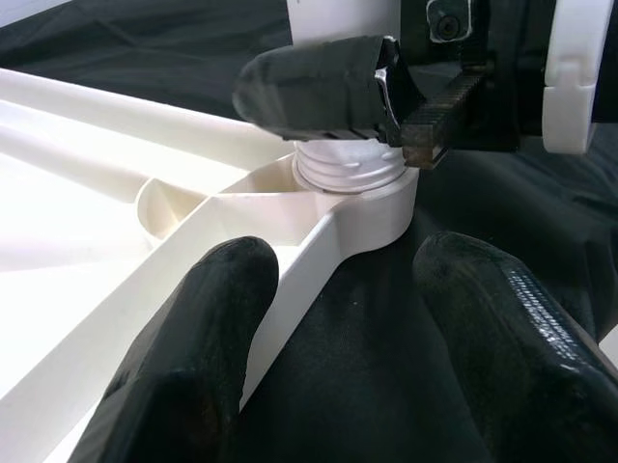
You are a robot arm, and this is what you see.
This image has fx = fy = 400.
In this image, the depth of the point at (31, 192) is roughly 19 centimetres.
Looking at the point at (293, 100) and the point at (334, 188), the one further back is the point at (334, 188).
The point at (304, 363) sits 14 centimetres from the camera.
The distance from the camera to the point at (348, 66) is 10 centimetres.
The point at (294, 114) is at a depth of 11 centimetres.
A string stretched from the point at (31, 192) to the point at (294, 114) would measure 16 centimetres.
From the lens, the point at (407, 198) is about 15 centimetres away.
